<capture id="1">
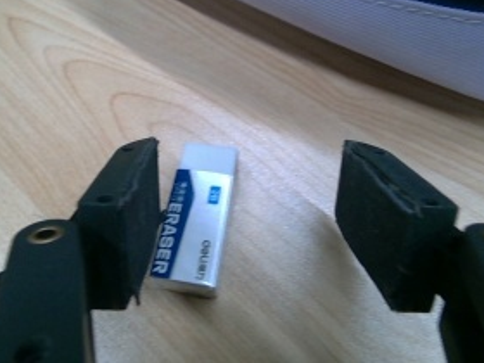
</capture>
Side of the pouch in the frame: right.
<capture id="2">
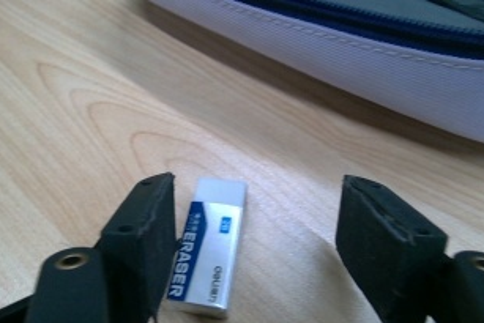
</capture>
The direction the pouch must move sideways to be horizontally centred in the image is left.
